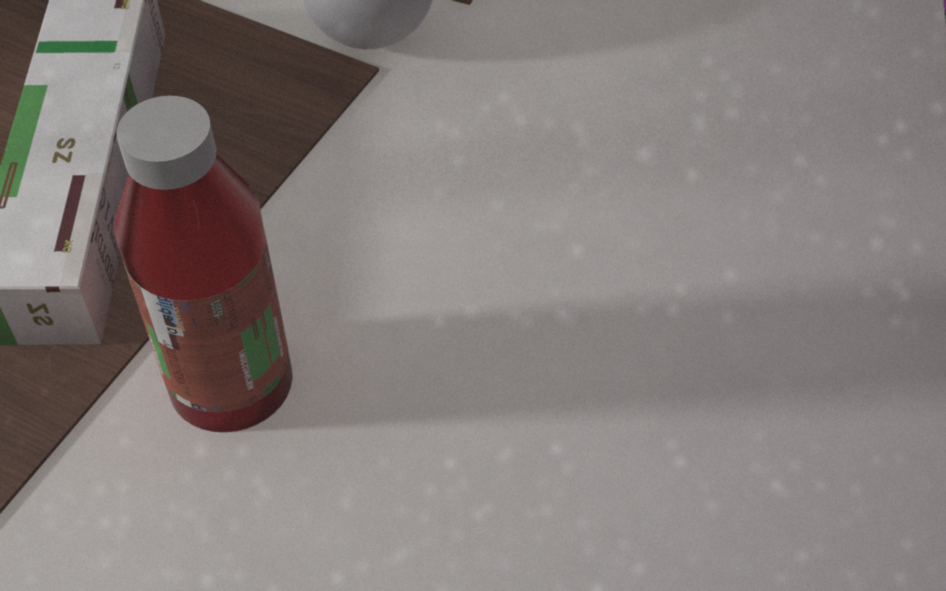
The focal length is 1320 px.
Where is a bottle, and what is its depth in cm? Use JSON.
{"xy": [200, 269], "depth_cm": 44.8}
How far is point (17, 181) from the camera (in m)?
0.555
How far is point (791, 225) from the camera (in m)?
0.592
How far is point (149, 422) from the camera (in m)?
0.530
